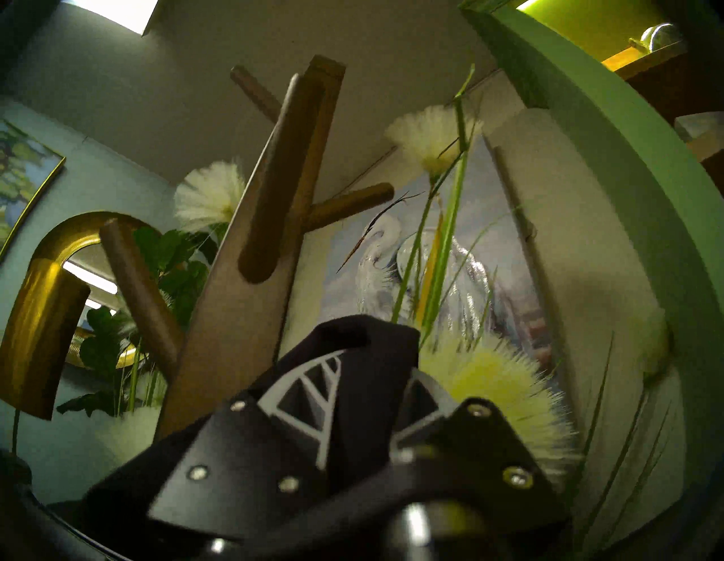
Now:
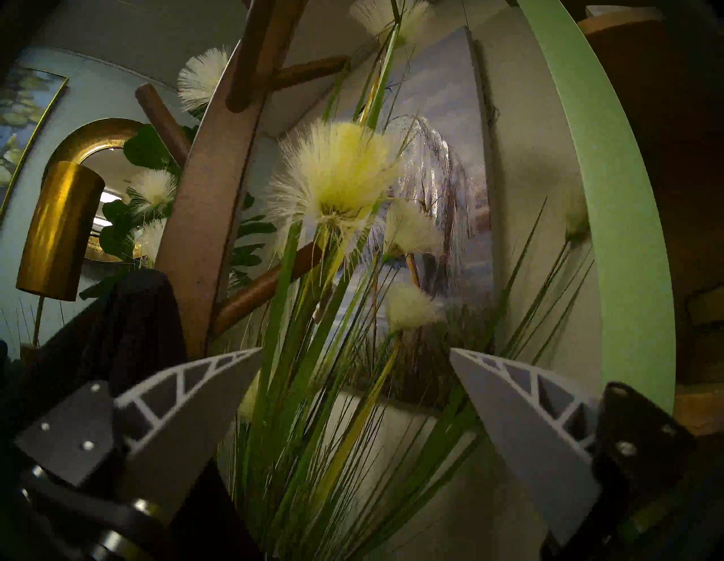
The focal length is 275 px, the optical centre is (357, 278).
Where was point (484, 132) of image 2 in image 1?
[526, 254]
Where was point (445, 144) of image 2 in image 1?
[480, 266]
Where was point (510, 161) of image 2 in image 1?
[561, 286]
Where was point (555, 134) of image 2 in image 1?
[608, 254]
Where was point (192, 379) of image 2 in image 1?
on the gripper
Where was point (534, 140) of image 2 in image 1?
[585, 261]
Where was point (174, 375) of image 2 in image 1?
on the gripper
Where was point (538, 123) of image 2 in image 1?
[586, 242]
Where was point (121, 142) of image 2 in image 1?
hidden
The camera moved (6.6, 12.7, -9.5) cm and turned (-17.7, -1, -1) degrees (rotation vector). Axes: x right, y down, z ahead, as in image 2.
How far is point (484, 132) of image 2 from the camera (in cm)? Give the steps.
In image 1: (526, 254)
Lens distortion: too large to triangulate
Depth ≈ 57.2 cm
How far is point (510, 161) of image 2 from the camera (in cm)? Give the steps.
In image 1: (561, 286)
Lens distortion: too large to triangulate
Depth ≈ 55.1 cm
